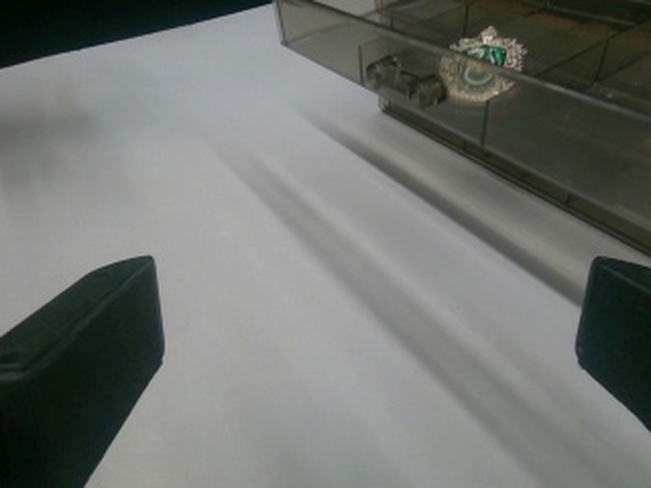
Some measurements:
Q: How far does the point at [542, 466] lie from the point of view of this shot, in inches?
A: 5.6 in
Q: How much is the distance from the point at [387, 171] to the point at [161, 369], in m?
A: 0.169 m
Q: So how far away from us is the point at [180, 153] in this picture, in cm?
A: 30.2 cm
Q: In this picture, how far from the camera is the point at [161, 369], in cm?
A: 17.6 cm
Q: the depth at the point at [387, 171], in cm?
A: 27.1 cm
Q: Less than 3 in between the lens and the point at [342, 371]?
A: No
